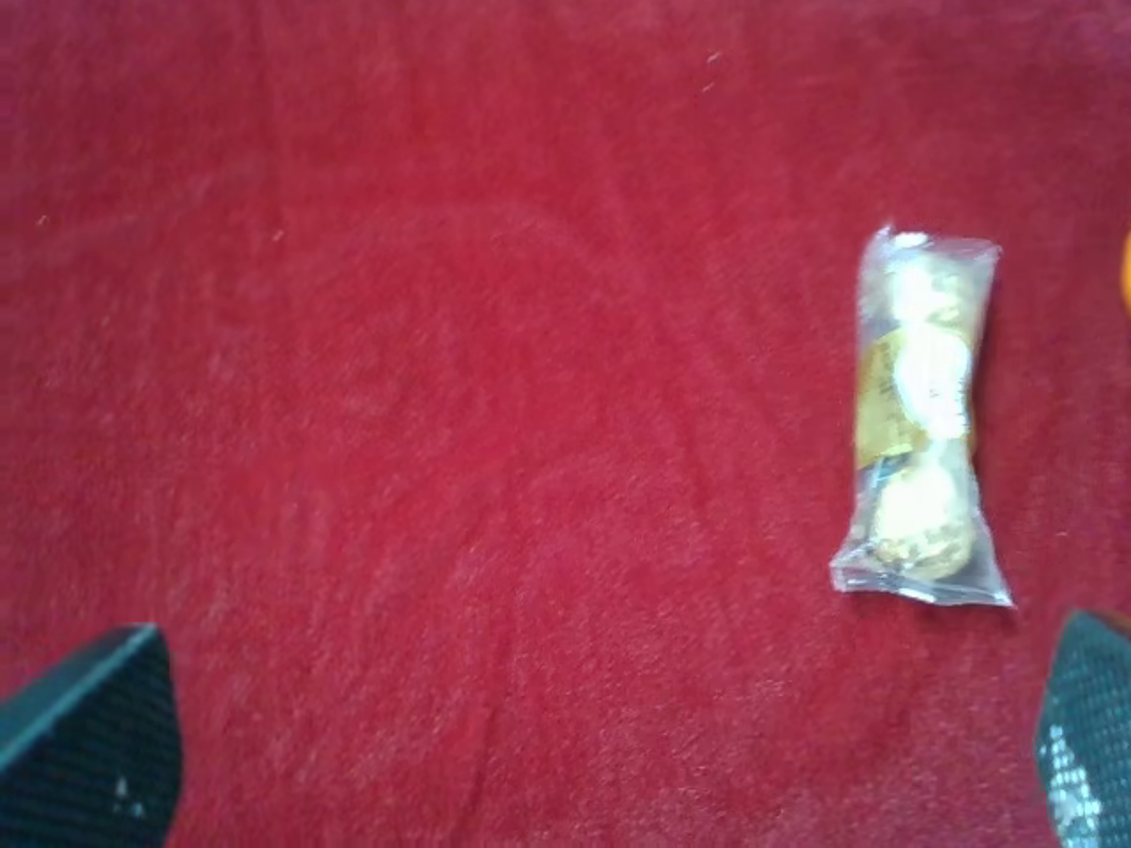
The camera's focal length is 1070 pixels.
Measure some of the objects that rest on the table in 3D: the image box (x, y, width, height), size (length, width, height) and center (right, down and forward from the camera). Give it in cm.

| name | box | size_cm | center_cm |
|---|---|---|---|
| clear wrapped candy pack | [831, 228, 182, 378] | [13.3, 5.2, 3.9] | [11.9, -0.5, 36.1] |

